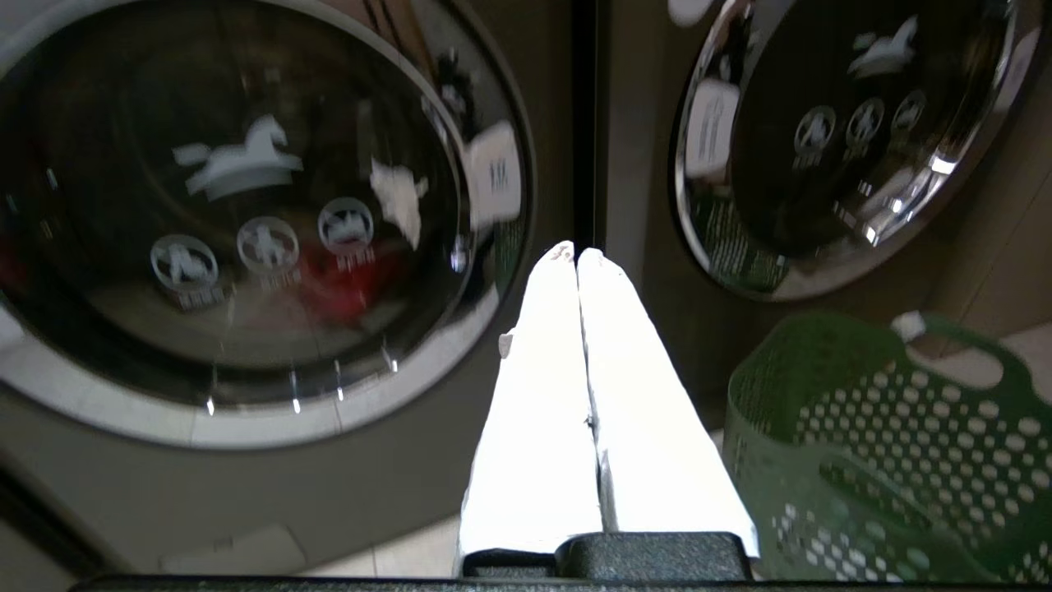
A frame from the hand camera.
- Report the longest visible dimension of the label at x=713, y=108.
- 101 mm.
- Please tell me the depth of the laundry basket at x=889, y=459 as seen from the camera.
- 774 mm.
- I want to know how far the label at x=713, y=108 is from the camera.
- 564 mm.
